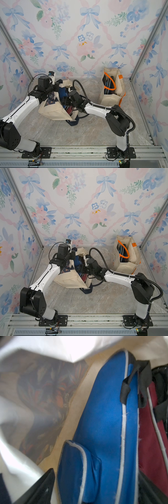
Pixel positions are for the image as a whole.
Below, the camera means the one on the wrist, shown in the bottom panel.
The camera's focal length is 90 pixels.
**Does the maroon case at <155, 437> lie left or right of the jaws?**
Right.

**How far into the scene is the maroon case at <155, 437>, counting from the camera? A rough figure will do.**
117 mm.

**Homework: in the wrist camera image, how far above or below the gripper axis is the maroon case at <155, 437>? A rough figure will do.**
17 mm up.

